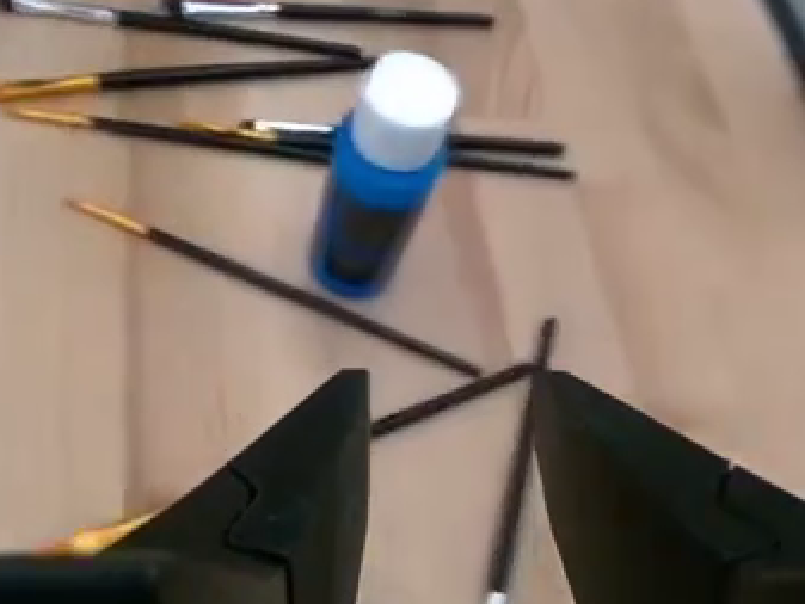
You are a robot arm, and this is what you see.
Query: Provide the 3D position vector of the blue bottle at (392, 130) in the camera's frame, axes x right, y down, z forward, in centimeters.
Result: (0.2, -3.8, 20.3)
